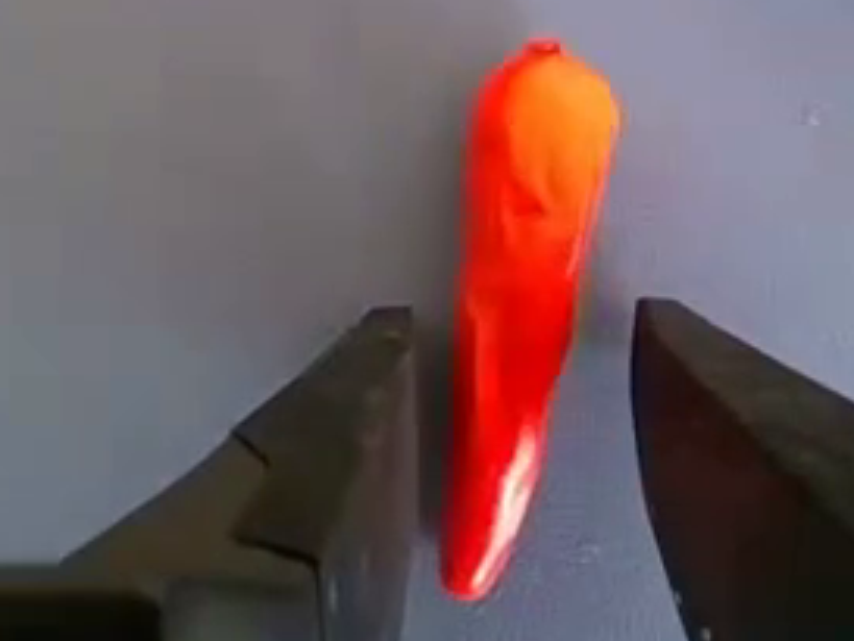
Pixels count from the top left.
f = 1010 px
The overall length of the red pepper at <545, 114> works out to 5.7 cm.
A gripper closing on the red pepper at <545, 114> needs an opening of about 1.2 cm.
